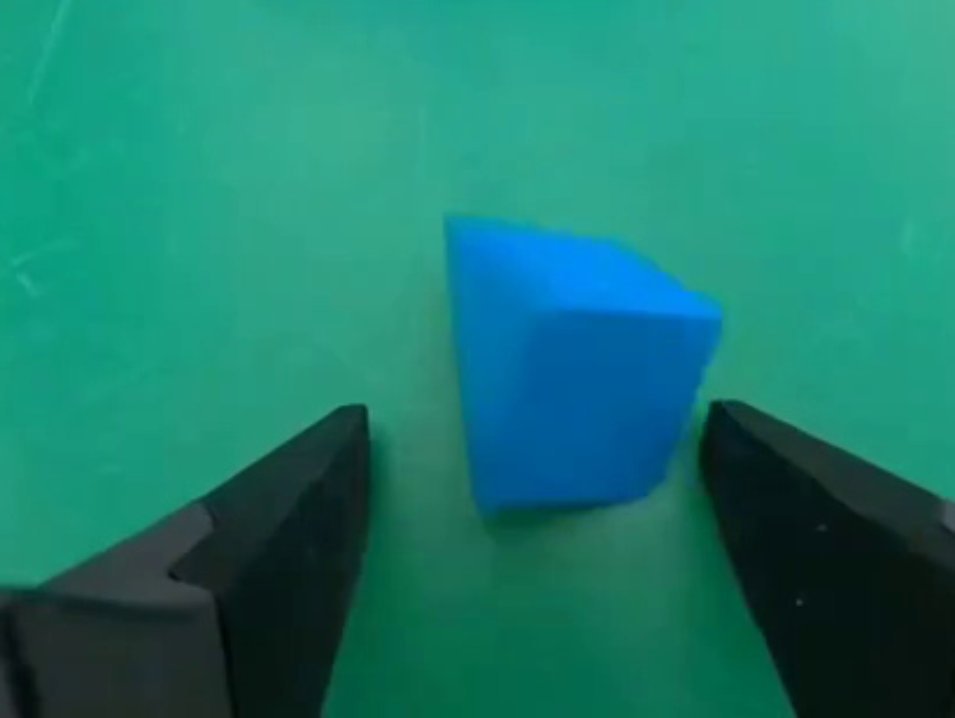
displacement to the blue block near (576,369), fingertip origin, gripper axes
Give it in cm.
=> 0.4 cm to the right, 1.4 cm up and 0.8 cm back in the gripper frame.
